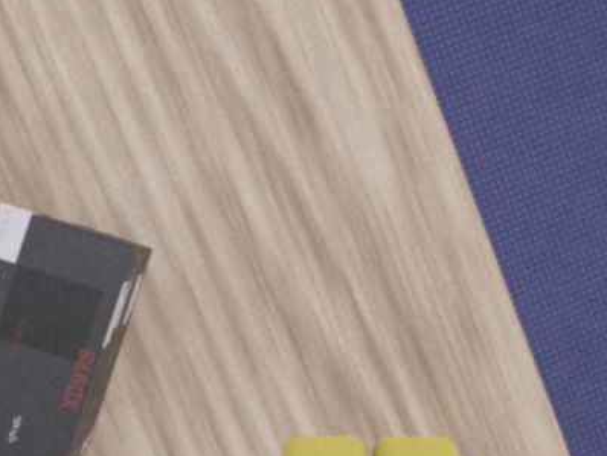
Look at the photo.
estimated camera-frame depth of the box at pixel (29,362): 16.2 centimetres
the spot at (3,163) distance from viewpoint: 25.0 centimetres
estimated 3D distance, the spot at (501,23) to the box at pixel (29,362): 115.7 centimetres
